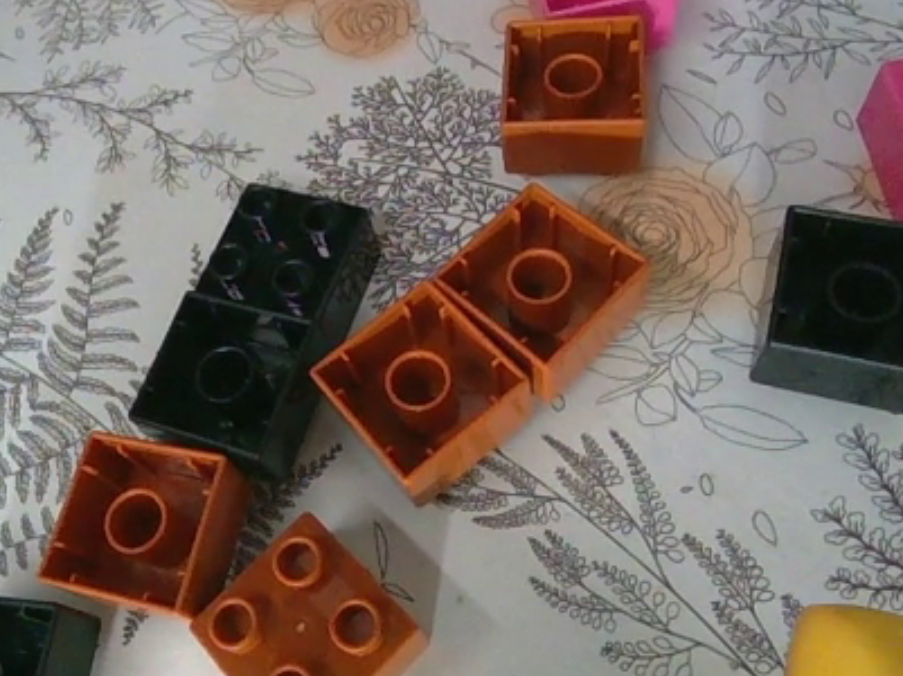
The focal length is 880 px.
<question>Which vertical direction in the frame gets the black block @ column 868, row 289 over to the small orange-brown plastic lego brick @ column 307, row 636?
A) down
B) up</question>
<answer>A</answer>
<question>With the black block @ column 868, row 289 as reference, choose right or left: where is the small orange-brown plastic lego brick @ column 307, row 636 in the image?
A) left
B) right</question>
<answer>A</answer>
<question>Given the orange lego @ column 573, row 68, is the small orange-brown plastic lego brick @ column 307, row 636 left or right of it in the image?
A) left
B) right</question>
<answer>A</answer>
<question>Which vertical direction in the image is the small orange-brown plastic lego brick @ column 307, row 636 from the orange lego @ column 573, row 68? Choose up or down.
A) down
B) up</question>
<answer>A</answer>
